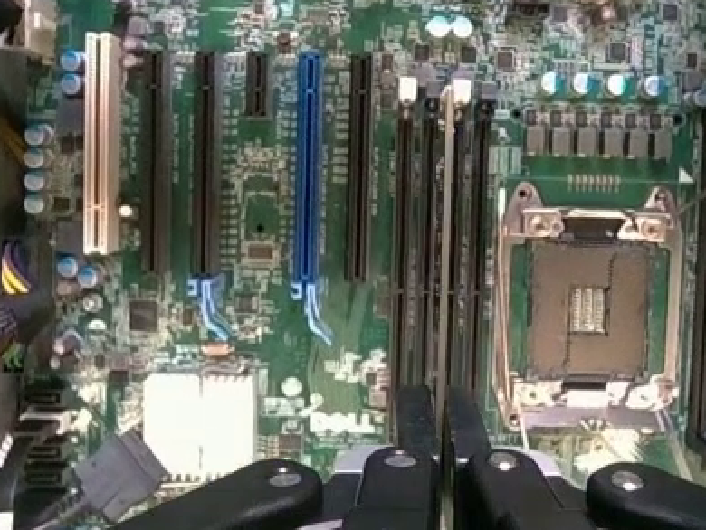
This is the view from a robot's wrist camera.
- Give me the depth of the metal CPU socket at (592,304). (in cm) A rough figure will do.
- About 29 cm.
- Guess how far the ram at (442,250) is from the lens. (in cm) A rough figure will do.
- About 29 cm.
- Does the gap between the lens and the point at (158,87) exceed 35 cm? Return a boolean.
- False
